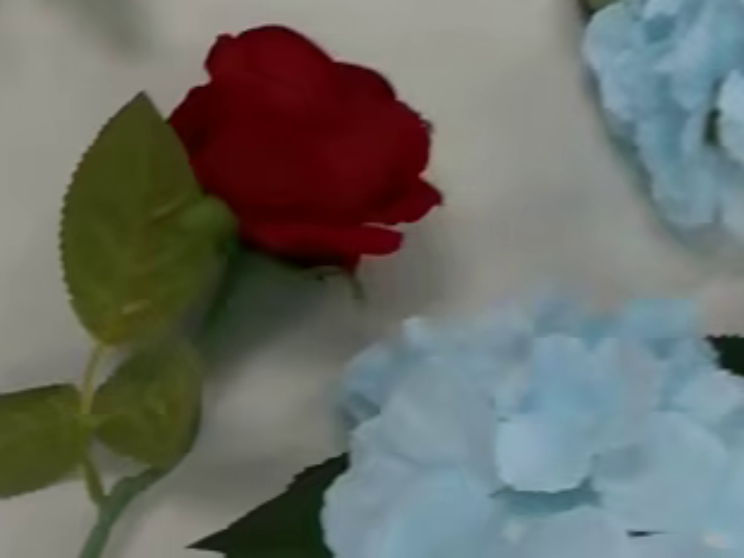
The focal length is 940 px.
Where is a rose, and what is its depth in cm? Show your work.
Pixel: (305, 152)
Opposite edges: (196, 89), (416, 219)
Apparent size = sqrt((416 - 196)**2 + (219 - 89)**2) = 256 px
Actual size ~ 7.1 cm
Distance = focal length * actual size / apparent size = 940 * 7.1 / 256 = 26.1 cm
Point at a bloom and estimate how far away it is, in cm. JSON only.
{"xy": [716, 542], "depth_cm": 22.4}
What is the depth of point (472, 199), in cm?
33.4
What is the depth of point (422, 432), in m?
0.24
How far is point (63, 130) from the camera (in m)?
0.31
